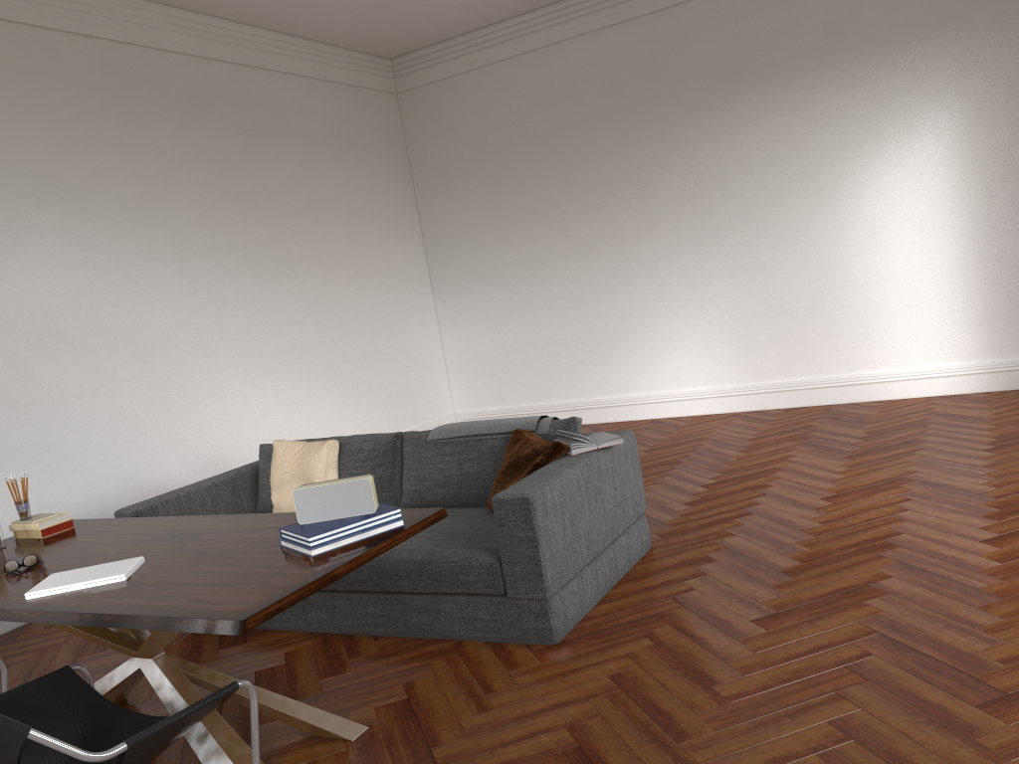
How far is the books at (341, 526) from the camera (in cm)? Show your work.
Edge pixels: (281, 538), (401, 511)
Actual size: about 41.9 cm
Apparent size = sqrt((401 - 281)^2 + (538 - 511)^2) = 123 px
Focal length: about 880 px
Depth = focal length * actual size / apparent size = 880 * 41.9 / 123 = 299.8 cm
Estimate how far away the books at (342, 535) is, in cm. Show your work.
Edge pixels: (280, 542), (404, 524)
Actual size: about 42.8 cm
Apparent size = sqrt((404 - 280)^2 + (542 - 524)^2) = 125 px
Depth = focal length * actual size / apparent size = 880 * 42.8 / 125 = 301.3 cm
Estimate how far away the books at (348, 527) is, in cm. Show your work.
Edge pixels: (280, 538), (402, 520)
Actual size: about 42.4 cm
Apparent size = sqrt((402 - 280)^2 + (538 - 520)^2) = 123 px
Depth = focal length * actual size / apparent size = 880 * 42.4 / 123 = 303.3 cm
